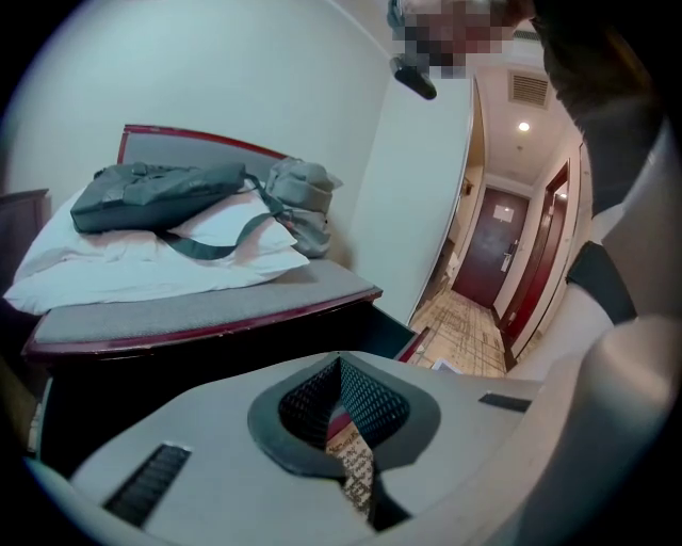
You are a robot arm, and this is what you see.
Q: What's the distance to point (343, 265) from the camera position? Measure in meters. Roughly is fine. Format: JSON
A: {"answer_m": 1.31}
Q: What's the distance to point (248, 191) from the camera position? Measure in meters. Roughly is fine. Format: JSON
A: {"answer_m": 0.43}
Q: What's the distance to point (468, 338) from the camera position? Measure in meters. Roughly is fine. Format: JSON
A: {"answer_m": 1.18}
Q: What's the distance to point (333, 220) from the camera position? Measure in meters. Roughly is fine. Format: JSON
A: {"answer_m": 1.08}
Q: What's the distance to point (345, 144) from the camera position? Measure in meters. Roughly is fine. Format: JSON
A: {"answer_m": 0.88}
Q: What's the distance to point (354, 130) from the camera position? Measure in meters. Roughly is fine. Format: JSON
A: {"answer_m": 0.86}
